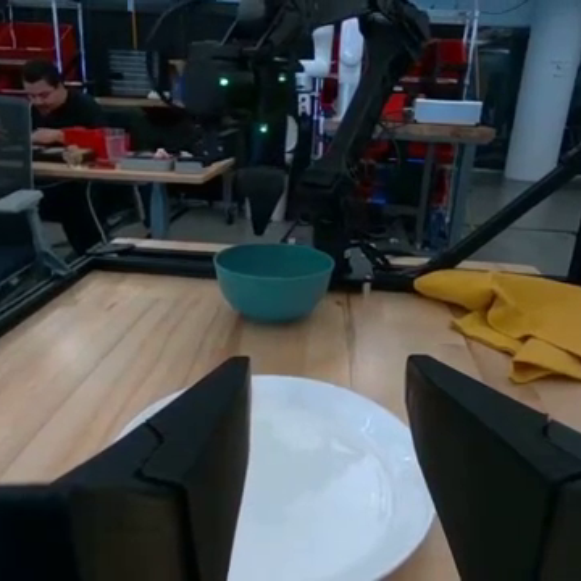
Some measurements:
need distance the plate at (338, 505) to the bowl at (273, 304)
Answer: 30.3 centimeters
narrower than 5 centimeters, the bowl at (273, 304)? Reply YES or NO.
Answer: NO
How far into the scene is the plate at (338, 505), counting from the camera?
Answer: 36.2 centimeters
